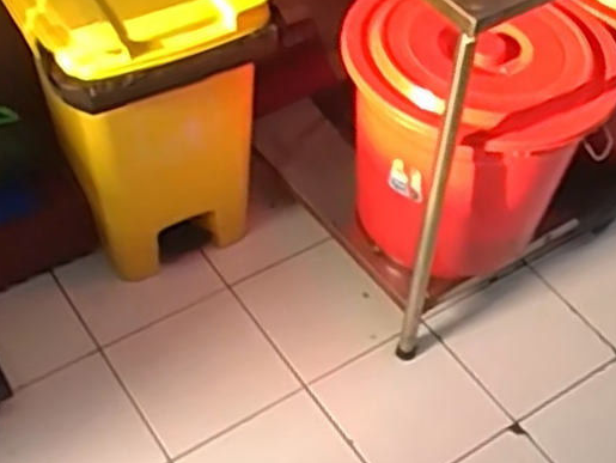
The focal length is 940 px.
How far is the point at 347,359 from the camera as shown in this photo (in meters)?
1.861

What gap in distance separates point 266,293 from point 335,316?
0.518 ft

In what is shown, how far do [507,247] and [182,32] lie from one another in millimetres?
727

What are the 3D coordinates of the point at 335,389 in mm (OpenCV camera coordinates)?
(54, 310, 1832)

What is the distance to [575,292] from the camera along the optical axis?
1.962m

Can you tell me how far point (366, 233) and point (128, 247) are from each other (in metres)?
0.468

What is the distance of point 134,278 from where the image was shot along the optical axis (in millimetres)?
1907

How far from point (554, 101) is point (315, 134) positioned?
24.14 inches

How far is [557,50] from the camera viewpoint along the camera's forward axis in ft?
5.253

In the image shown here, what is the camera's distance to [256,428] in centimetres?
176.9

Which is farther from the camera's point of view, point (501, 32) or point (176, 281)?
point (176, 281)

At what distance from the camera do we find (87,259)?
1.946 meters

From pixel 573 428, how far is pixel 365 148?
0.677m

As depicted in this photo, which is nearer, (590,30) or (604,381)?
(590,30)

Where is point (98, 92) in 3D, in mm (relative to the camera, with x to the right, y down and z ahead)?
(-324, -215, 1478)

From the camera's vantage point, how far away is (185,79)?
61.48 inches

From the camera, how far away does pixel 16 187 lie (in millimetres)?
1832

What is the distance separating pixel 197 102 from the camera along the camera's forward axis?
5.346ft

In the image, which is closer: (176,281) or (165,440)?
(165,440)

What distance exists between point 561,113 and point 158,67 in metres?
0.661

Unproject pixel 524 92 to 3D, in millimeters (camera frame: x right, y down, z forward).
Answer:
(365, -234, 1571)
